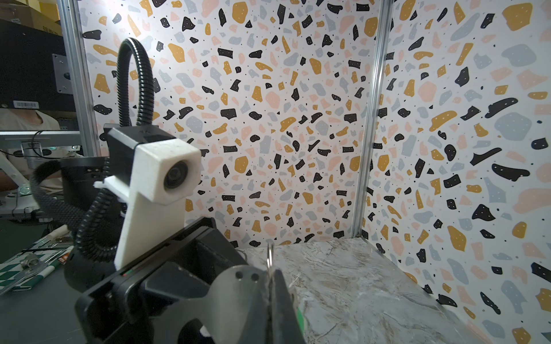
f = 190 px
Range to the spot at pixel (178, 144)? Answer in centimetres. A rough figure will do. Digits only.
12
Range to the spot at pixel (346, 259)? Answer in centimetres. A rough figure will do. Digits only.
72
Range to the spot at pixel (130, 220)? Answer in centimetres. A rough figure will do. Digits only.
12
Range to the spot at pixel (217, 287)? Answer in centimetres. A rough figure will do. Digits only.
11
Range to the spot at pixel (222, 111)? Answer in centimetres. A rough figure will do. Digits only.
72
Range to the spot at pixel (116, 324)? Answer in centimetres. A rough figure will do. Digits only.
11
